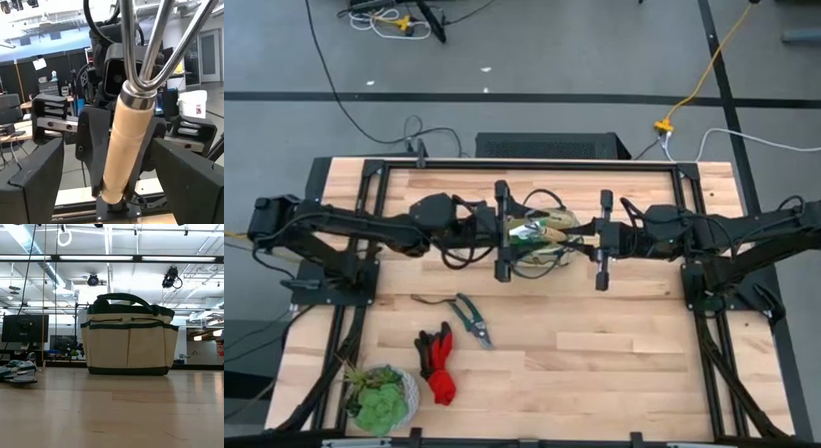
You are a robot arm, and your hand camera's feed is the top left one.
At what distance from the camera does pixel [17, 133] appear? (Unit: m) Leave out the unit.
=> 1.832
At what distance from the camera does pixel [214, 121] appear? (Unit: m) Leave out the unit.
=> 3.884
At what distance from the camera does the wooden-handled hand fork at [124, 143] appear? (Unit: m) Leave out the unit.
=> 0.104
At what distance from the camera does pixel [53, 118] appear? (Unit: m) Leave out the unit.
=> 0.210
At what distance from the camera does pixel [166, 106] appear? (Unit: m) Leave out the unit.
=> 4.051
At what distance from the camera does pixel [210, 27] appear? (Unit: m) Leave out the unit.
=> 5.553
